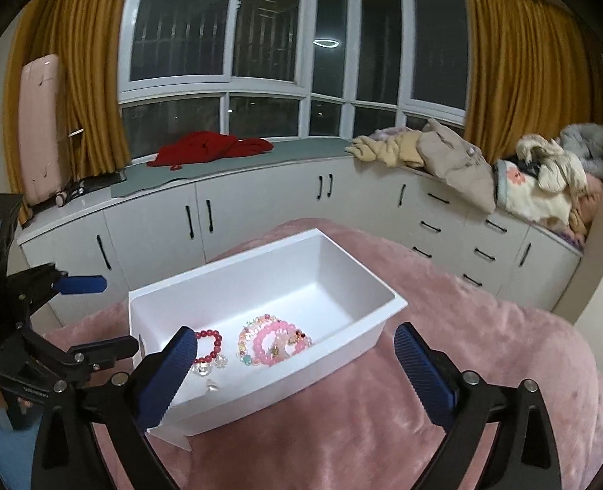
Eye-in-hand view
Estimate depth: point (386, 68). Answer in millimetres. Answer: Roughly 1633 mm from the viewpoint.
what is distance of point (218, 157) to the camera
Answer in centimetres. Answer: Roughly 103.0 cm.
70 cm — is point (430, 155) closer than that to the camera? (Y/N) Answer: N
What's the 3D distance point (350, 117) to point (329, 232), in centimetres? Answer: The distance is about 198.3 cm.
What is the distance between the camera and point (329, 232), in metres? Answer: It's roughly 0.527 m from the lens.
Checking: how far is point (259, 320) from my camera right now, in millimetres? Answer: 350 mm.
